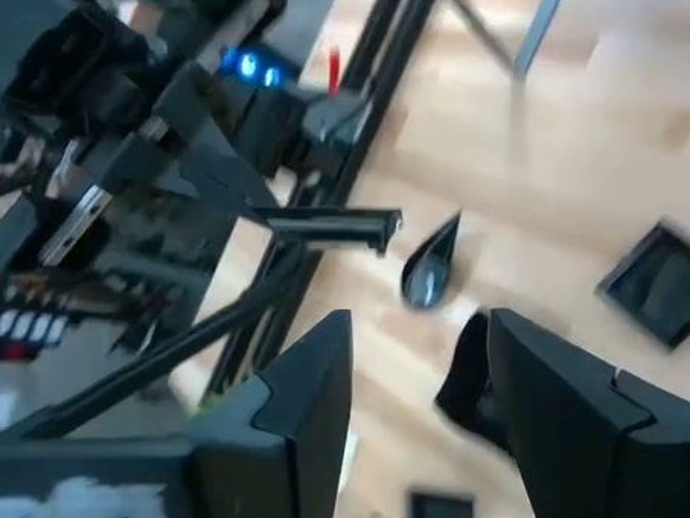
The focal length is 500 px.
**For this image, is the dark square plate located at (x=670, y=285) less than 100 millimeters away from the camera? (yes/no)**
no

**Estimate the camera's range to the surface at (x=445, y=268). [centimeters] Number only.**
42.6

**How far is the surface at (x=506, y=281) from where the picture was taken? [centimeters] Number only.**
39.2

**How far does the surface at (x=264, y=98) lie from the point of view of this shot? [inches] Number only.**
17.8

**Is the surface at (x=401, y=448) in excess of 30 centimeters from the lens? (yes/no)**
yes

